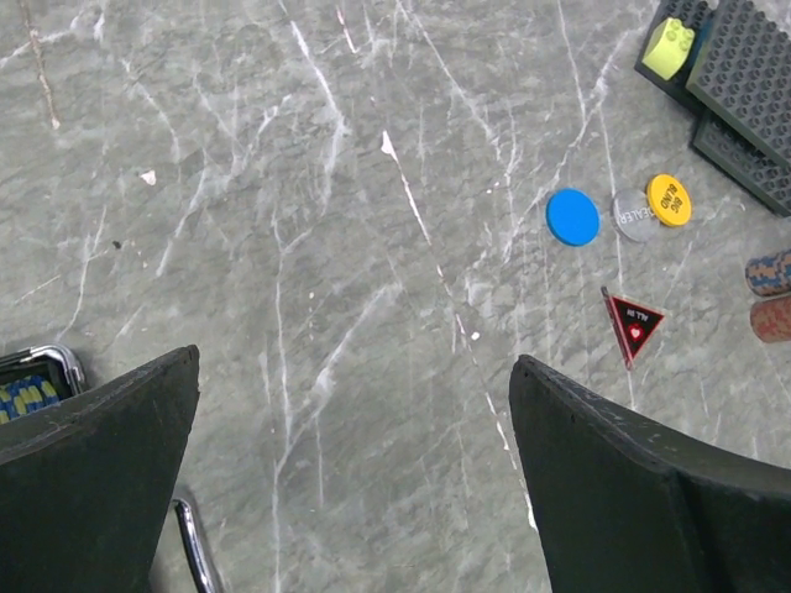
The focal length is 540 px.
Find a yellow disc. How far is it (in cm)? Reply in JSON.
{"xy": [669, 197], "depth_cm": 48.3}
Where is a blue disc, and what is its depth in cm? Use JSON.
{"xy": [574, 222], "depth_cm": 45.1}
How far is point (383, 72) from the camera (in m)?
0.434
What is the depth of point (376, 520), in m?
0.356
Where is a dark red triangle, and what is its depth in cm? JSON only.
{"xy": [635, 320], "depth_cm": 44.9}
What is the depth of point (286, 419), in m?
0.353
